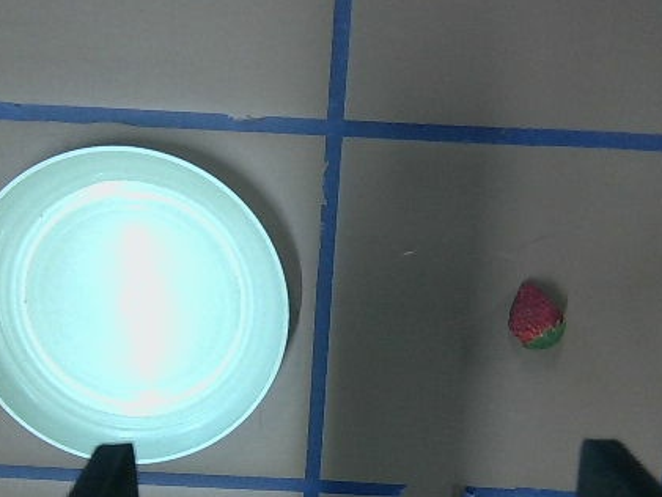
From the strawberry @ 536,324 to the plate @ 125,287: what is the 3D move in camera-relative left/right, up/down and forward/back?
A: left 25 centimeters, then up 2 centimeters, then forward 2 centimeters
B: left 25 centimeters, then down 2 centimeters, then forward 2 centimeters
C: right 25 centimeters, then down 2 centimeters, then forward 2 centimeters
D: right 25 centimeters, then up 2 centimeters, then forward 2 centimeters
A
Is the width of the strawberry @ 536,324 under 1.6 centimeters?
A: Yes
B: No
B
